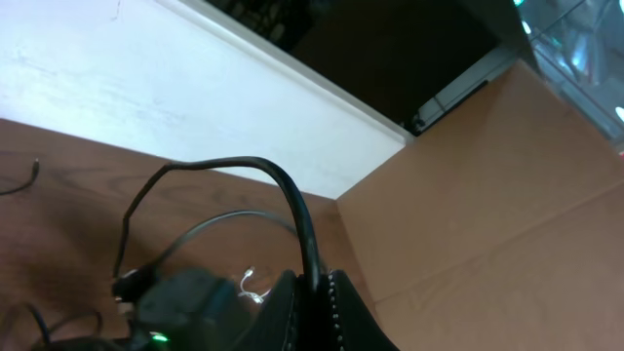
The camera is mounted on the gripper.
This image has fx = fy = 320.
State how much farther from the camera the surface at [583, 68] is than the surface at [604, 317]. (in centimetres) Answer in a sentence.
The depth offset of the surface at [583, 68] relative to the surface at [604, 317] is 207.2 cm.
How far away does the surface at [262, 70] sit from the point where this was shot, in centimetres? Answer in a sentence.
In camera coordinates, the surface at [262, 70] has a depth of 66.6 cm.
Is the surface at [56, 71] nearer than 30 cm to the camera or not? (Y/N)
N
